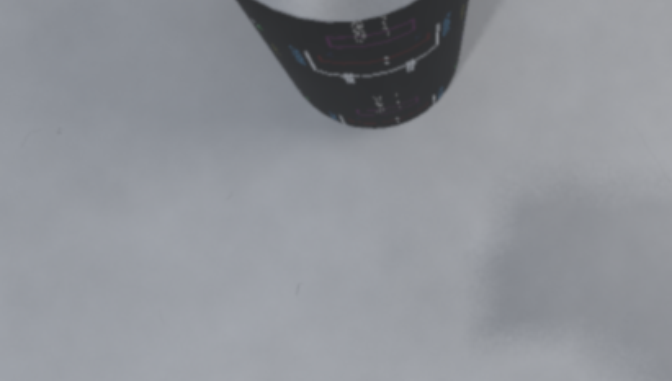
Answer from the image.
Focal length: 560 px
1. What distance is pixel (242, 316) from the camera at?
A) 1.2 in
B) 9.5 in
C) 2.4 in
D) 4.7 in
B
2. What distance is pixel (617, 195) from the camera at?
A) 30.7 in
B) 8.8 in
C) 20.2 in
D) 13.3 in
B
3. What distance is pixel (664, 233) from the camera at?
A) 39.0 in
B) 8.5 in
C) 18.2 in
B
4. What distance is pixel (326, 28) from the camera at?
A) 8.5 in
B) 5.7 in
B
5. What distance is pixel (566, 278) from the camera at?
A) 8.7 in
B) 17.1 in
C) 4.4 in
A
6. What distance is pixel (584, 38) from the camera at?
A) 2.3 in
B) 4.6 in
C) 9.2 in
C
